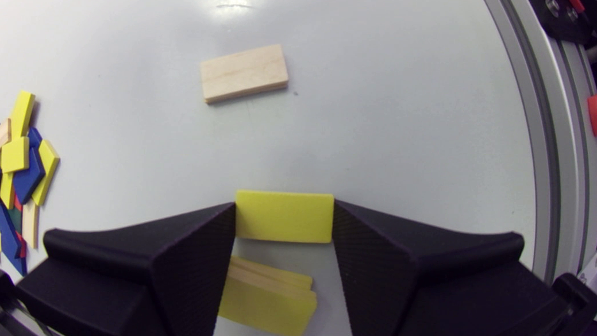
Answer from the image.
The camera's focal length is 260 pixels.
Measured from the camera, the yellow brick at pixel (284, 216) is 0.143 m away.
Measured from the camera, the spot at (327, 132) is 0.119 m away.
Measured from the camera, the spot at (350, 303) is 0.104 m away.
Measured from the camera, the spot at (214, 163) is 0.118 m away.
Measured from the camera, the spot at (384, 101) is 0.120 m away.
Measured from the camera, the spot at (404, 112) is 0.120 m away.
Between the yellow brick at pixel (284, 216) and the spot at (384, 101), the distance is 0.080 m.
